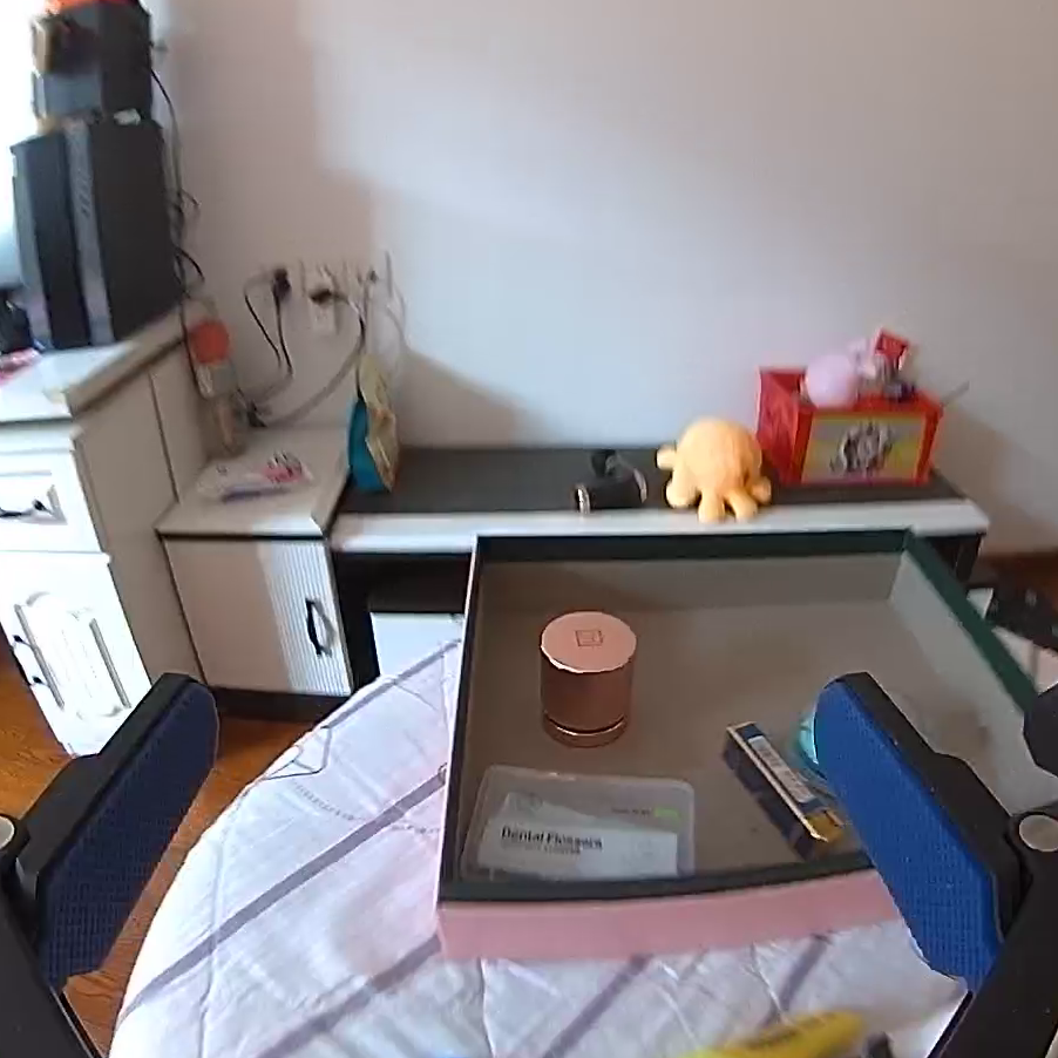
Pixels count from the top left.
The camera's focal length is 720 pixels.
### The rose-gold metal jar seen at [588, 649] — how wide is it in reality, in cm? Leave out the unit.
4.3

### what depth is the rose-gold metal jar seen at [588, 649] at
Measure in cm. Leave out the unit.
33.5

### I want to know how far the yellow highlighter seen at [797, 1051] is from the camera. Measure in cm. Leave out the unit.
16.5

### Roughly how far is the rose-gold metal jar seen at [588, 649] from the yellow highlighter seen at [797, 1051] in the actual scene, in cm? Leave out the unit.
20.8

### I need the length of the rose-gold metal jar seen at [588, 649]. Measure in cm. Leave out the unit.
6.8

